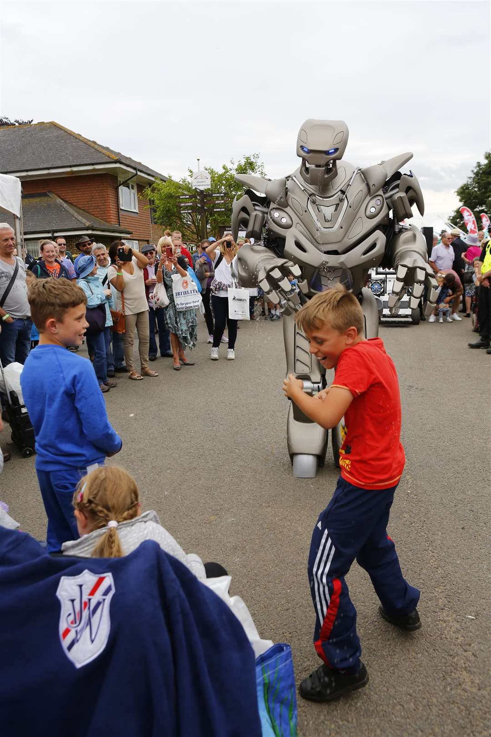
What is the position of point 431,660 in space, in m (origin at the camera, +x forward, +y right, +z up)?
(2.35, 0.79, -1.24)

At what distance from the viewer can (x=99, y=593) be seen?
47.8 inches

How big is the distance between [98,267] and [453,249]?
28.1ft

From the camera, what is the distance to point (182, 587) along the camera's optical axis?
4.20ft

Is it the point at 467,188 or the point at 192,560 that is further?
the point at 467,188

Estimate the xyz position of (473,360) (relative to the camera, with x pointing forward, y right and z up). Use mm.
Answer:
(8523, 3511, 129)

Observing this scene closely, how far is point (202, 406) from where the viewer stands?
632 cm

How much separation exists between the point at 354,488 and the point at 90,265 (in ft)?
17.9

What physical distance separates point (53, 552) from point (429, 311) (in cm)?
300

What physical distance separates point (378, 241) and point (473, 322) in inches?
318

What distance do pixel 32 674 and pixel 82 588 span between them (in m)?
0.21

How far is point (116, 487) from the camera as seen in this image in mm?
1688

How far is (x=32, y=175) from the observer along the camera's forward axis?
2005 centimetres

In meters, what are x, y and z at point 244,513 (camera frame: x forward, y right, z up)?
(3.72, -0.01, -0.97)

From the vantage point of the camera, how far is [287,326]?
170 inches

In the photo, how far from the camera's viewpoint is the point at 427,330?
11586 millimetres

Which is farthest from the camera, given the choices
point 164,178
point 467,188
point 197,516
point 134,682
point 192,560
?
point 467,188

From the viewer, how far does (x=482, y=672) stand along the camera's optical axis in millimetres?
2277

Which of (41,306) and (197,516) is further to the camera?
(197,516)

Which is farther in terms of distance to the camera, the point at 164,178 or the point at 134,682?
the point at 164,178

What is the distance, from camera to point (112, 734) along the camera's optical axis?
46.7 inches

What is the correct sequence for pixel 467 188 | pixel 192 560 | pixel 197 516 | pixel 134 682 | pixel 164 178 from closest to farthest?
pixel 134 682
pixel 192 560
pixel 197 516
pixel 164 178
pixel 467 188

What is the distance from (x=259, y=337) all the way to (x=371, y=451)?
913 centimetres
